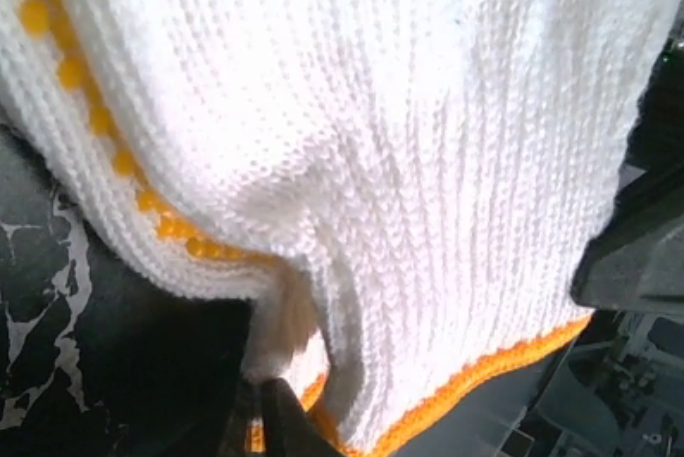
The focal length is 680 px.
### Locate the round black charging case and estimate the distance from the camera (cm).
I can't answer that: there isn't a round black charging case in the photo.

